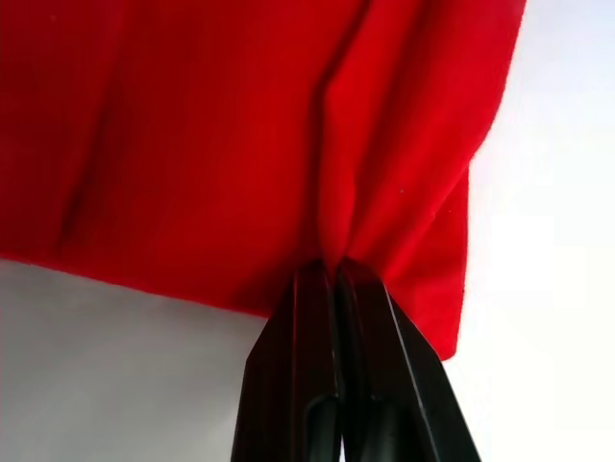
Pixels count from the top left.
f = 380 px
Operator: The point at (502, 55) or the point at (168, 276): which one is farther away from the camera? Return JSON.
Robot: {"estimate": "point at (502, 55)"}
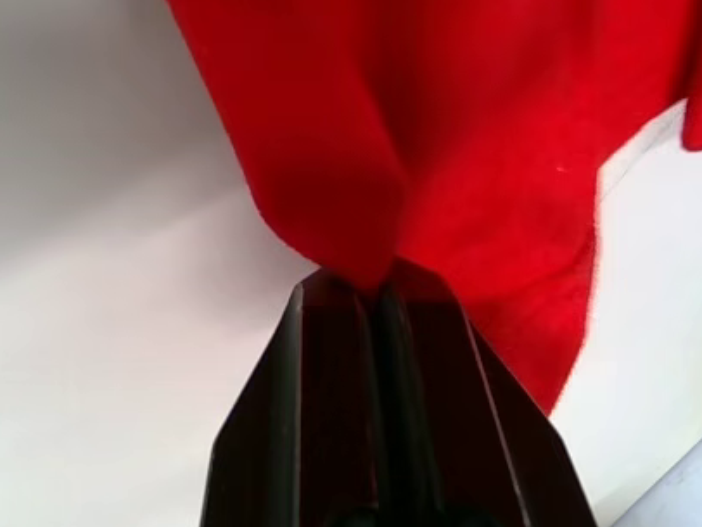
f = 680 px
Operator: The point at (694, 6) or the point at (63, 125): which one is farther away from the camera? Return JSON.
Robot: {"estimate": "point at (694, 6)"}
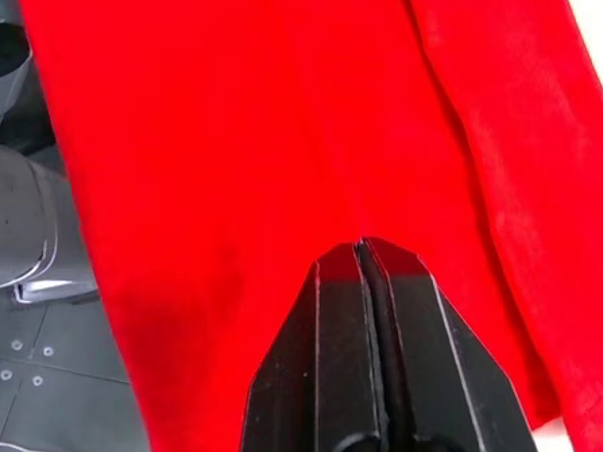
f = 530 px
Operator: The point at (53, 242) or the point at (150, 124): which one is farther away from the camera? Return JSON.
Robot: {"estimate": "point at (53, 242)"}
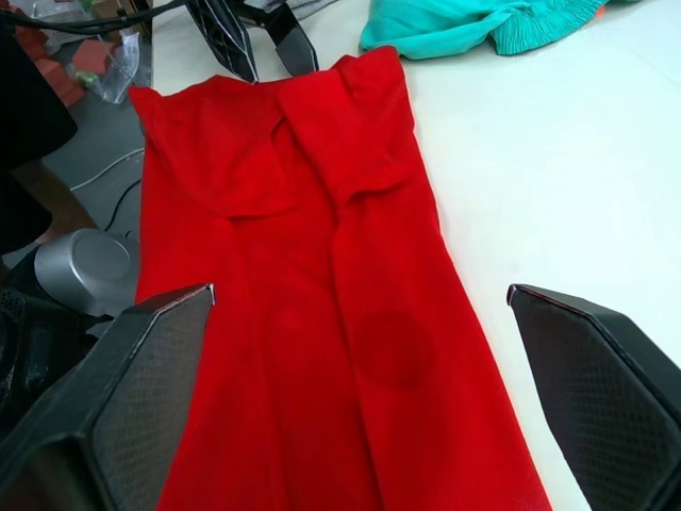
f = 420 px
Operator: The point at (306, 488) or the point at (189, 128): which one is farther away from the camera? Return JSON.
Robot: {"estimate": "point at (189, 128)"}
